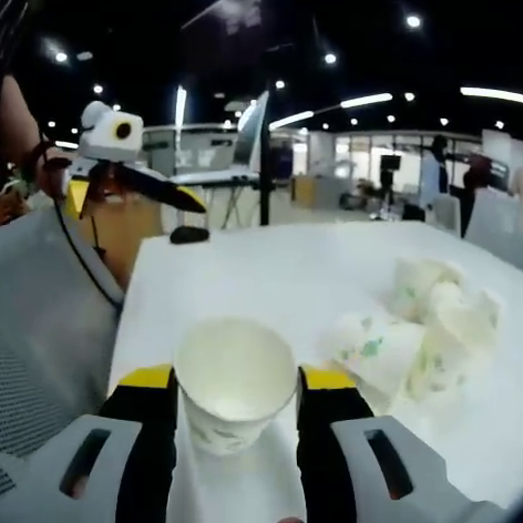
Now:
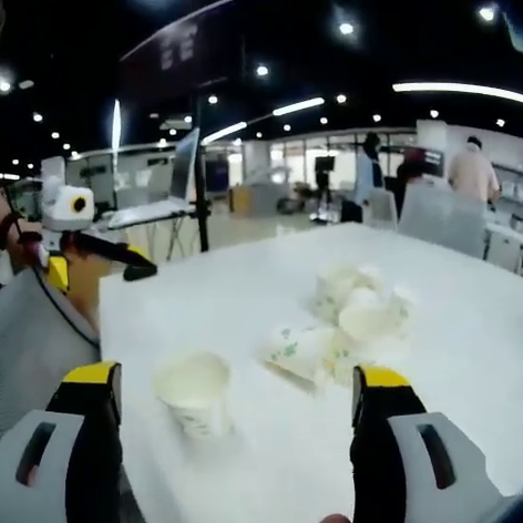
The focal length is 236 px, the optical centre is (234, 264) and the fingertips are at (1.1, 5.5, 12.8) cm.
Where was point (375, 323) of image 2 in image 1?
[474, 325]
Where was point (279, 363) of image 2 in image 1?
[348, 364]
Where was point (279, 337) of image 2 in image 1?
[357, 328]
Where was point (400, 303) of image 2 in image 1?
[492, 307]
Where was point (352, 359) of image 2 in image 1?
[445, 372]
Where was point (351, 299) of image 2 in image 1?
[437, 295]
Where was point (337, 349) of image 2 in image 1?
[426, 356]
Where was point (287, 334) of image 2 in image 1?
[368, 325]
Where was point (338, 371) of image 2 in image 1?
[415, 385]
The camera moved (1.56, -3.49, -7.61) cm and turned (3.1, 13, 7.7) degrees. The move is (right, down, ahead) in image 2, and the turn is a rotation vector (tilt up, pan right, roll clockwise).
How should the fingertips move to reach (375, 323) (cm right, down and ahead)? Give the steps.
Match in image 1: (474, 325)
Lens distortion: too large to triangulate
Depth by eye ≈ 23.1 cm
Right of the camera ≈ 16.2 cm
Down from the camera ≈ 6.8 cm
Offset = (right, down, depth) - fingertips = (16.2, 6.8, 23.1) - (1.1, 5.5, 12.8) = (15.1, 1.3, 10.3) cm
Between the fingers? no
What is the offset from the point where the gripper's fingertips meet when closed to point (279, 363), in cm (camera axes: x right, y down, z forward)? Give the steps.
Match in image 1: (348, 364)
Lens distortion: too large to triangulate
Depth by eye ≈ 26.7 cm
Right of the camera ≈ 5.6 cm
Down from the camera ≈ 12.2 cm
Offset = (right, down, depth) - fingertips = (5.6, 12.2, 26.7) - (1.1, 5.5, 12.8) = (4.5, 6.7, 13.9) cm
Between the fingers? no
